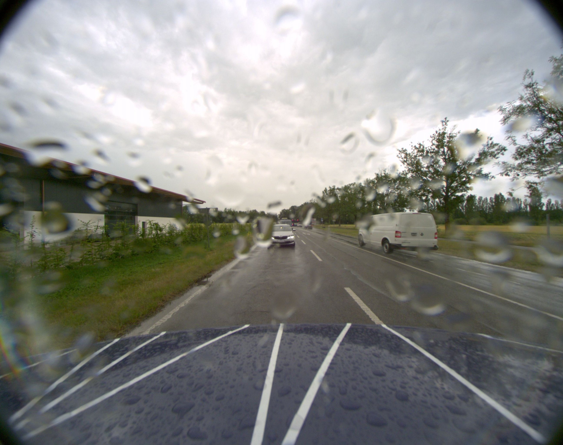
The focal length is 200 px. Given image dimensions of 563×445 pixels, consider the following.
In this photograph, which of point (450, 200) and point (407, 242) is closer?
point (407, 242)

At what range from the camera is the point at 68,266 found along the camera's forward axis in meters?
6.69

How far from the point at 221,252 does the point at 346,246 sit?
7833mm

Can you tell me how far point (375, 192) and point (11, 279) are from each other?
122ft

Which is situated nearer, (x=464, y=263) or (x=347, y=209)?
(x=464, y=263)

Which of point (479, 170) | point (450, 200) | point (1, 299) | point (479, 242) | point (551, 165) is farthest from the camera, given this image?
point (450, 200)

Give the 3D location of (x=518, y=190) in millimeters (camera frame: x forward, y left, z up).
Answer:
(13626, -16247, 2363)

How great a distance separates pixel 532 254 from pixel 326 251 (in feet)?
33.6

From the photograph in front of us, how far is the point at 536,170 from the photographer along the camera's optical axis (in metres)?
10.7

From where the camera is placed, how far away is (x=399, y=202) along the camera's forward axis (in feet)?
112

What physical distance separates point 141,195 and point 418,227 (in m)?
38.7

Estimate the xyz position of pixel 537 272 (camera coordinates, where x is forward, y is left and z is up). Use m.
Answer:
(6.61, -8.50, -1.60)

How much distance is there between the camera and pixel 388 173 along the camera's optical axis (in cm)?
3577

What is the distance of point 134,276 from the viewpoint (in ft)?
25.0

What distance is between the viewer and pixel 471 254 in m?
10.7

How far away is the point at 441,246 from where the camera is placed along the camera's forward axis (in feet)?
23.4

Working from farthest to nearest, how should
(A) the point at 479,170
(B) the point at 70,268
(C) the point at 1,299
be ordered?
(A) the point at 479,170, (B) the point at 70,268, (C) the point at 1,299

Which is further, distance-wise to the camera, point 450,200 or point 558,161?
point 450,200

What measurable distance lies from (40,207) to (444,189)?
40751mm

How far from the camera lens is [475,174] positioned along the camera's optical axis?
20.1 m

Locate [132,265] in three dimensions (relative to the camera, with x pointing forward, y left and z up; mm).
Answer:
(8720, 6631, -1811)

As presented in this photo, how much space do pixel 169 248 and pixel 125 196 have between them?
24.3 meters

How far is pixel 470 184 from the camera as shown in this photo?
64.2 ft
